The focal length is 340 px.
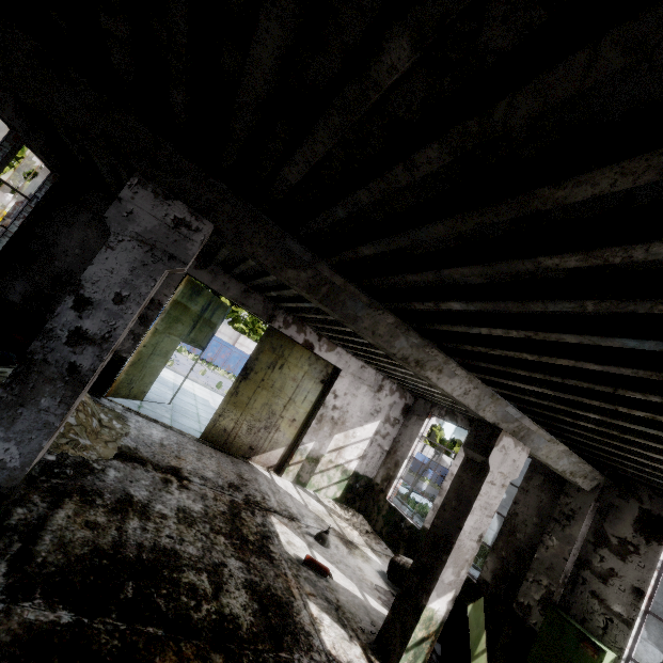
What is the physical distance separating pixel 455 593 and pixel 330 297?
5.05 m

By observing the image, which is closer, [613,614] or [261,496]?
[613,614]

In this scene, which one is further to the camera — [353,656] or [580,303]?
[353,656]

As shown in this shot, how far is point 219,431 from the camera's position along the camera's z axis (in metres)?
10.1

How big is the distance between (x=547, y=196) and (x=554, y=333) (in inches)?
66.3

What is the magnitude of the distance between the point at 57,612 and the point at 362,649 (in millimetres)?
4202

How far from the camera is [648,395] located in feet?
10.5

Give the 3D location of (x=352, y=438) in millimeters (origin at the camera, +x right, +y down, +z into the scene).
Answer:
(722, 3643, 11634)

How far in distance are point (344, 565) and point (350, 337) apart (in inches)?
201

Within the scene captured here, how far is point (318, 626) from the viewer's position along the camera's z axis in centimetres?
508

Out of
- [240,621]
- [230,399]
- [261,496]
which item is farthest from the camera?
[230,399]

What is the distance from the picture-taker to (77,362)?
3.14 metres

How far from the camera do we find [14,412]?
2.98m

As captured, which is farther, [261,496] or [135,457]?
[261,496]

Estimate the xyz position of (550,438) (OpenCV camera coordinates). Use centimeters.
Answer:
(379, 185, 596)

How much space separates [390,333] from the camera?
15.1 ft

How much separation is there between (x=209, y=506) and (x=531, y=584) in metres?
6.52

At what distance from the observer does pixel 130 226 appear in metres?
3.24

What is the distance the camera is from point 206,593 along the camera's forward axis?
14.6 ft

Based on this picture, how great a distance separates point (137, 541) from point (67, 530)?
0.87 m

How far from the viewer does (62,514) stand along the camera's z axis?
4354 millimetres

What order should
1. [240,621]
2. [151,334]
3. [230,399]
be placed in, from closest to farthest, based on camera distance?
[240,621], [151,334], [230,399]

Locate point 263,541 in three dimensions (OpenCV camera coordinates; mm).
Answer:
(-1301, 4001, 6469)
